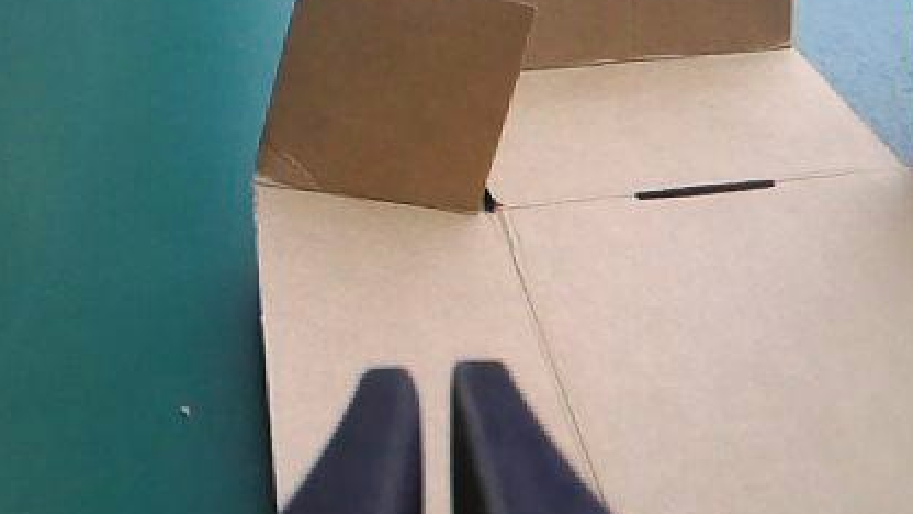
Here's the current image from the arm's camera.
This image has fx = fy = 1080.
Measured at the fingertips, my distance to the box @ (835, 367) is 0.29 m.
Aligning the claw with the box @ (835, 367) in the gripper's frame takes 0.14 m right and 0.13 m down.
